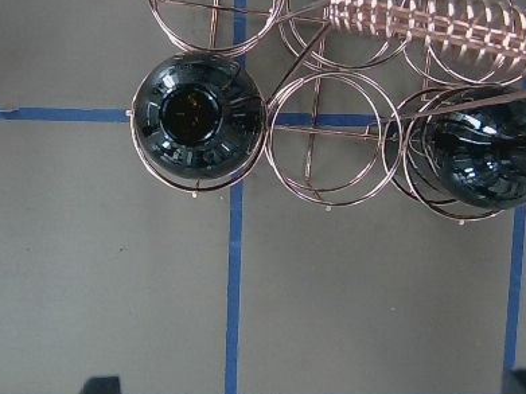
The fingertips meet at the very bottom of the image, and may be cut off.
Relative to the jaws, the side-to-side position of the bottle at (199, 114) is 3.7 cm to the left.
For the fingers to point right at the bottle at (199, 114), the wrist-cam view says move up.
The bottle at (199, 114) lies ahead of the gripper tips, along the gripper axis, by 9.3 cm.
